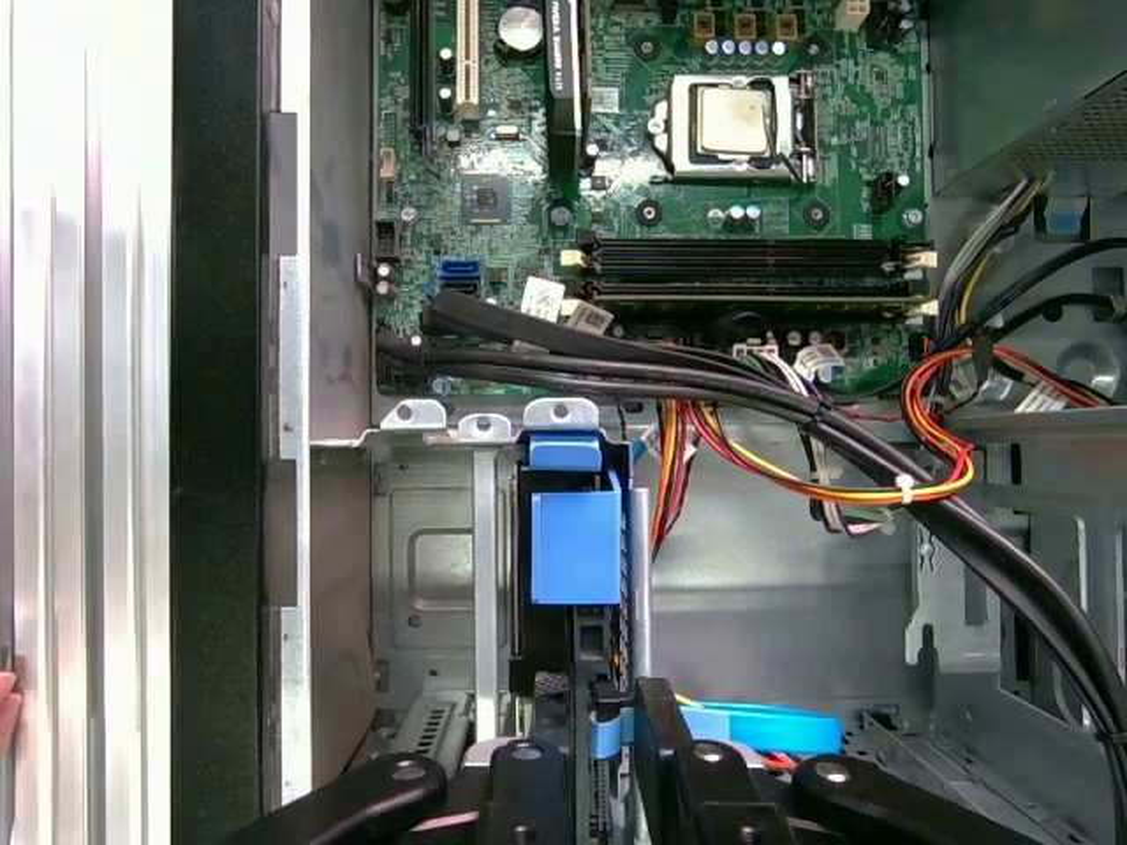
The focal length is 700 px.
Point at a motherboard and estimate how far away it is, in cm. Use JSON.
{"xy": [662, 159], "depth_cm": 30.6}
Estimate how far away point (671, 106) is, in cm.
30.3
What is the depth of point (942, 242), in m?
0.320
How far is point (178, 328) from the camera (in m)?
0.144
